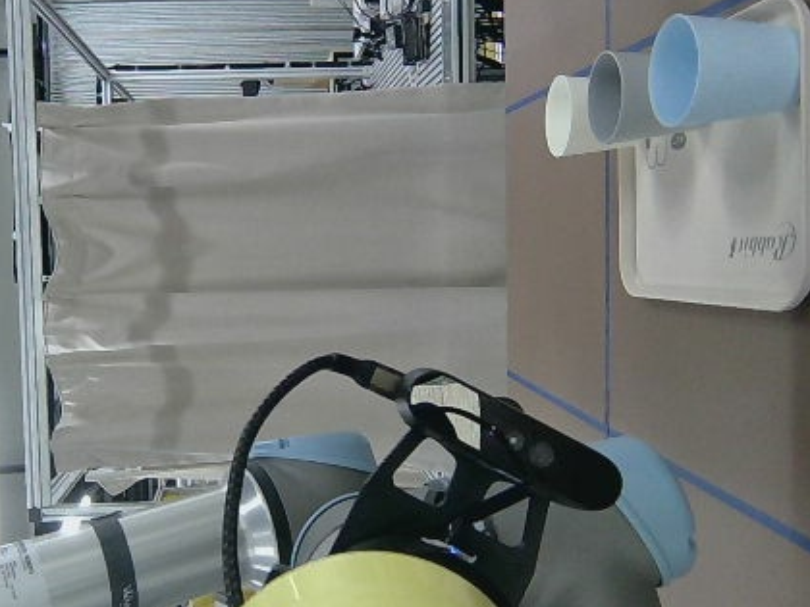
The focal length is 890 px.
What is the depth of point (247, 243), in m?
1.941
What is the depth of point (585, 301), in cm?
103.0
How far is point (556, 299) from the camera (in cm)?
113.0
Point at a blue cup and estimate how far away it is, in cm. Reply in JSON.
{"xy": [716, 68], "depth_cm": 58.0}
